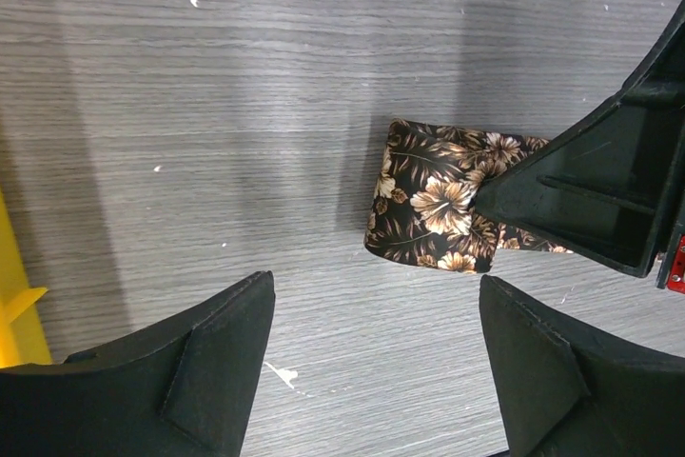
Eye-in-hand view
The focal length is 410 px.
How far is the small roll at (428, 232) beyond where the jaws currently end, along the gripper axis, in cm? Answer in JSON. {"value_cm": 3.8}
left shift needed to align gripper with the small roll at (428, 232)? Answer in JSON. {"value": false}
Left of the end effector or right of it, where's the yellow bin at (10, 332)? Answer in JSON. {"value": "left"}
